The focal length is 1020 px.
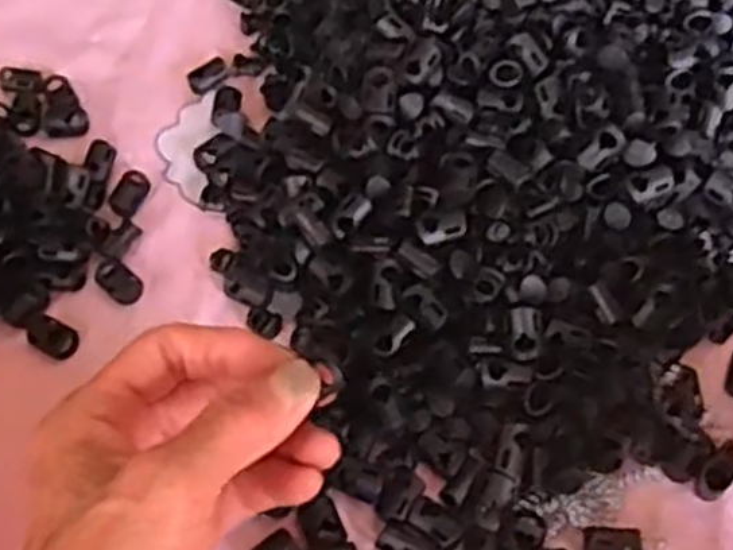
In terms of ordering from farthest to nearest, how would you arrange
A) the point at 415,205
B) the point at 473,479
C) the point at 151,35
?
1. the point at 151,35
2. the point at 415,205
3. the point at 473,479

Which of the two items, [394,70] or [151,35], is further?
[151,35]

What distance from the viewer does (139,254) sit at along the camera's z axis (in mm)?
437

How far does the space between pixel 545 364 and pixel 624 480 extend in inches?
1.97

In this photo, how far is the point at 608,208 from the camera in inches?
16.03

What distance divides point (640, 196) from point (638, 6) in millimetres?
93

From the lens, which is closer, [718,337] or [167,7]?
[718,337]

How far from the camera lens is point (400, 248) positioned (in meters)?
0.392

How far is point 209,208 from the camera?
1.472 ft

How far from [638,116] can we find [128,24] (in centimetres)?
26.4

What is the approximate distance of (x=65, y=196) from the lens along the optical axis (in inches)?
17.44

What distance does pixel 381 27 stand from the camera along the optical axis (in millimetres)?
444

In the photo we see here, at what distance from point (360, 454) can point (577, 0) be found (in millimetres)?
214

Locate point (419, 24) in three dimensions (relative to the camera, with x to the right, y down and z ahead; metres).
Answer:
(0.023, -0.108, 0.437)

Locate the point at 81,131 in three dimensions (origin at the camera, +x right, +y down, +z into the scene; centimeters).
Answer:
(-13.5, -6.8, 47.8)

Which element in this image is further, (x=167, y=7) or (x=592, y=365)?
(x=167, y=7)

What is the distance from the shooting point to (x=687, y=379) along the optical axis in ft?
1.274

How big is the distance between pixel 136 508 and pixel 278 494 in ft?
0.216

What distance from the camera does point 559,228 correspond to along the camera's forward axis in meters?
0.394

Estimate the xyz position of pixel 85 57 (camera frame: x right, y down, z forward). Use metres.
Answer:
(-0.140, -0.108, 0.503)

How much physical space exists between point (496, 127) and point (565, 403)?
4.70 inches

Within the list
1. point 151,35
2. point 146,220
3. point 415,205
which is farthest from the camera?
point 151,35

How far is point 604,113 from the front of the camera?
0.407 m
